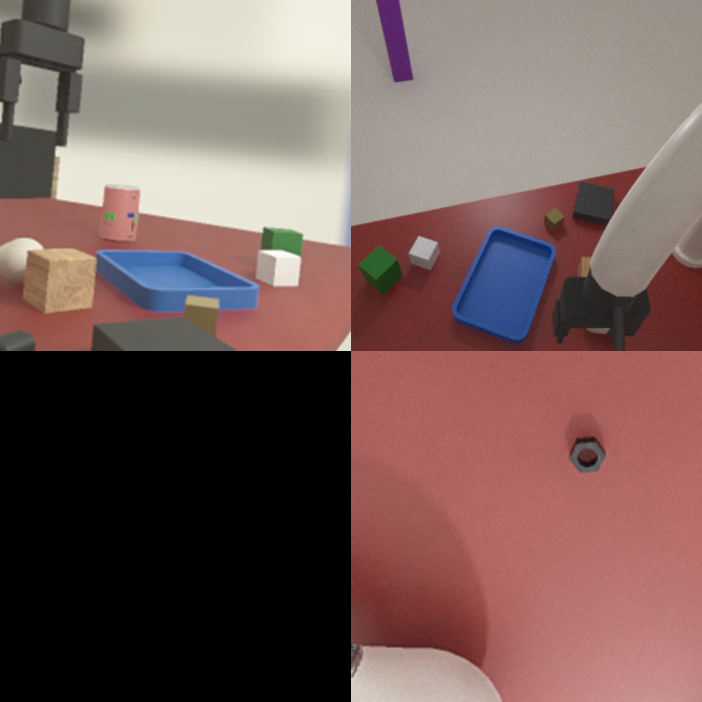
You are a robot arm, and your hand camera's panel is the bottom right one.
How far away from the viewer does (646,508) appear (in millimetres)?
285

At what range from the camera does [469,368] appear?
266 millimetres

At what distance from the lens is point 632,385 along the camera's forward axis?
0.267 m

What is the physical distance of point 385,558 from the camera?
0.296m
